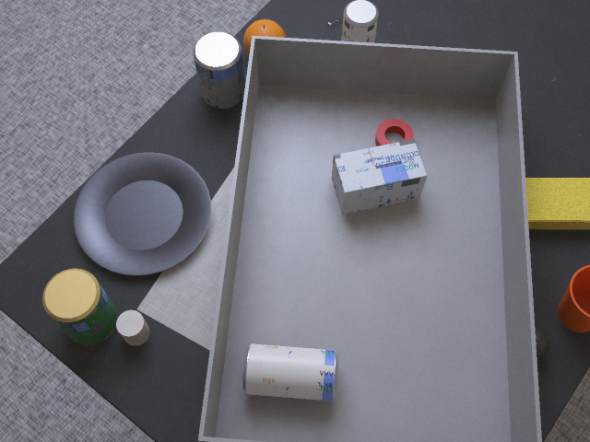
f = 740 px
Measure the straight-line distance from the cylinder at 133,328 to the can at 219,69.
Close to 0.404 m.

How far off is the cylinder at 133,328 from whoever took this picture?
1.003 m, roughly.

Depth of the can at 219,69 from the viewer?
I'd estimate 1.115 m.

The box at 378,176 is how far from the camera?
1.071 m from the camera.

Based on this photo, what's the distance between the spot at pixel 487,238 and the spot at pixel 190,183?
Roughly 0.456 m in a straight line.

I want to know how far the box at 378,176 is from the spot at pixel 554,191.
I'd say 0.268 m.

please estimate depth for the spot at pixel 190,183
Around 1.138 m.

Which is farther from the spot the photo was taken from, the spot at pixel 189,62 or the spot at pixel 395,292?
The spot at pixel 189,62 is the farther one.

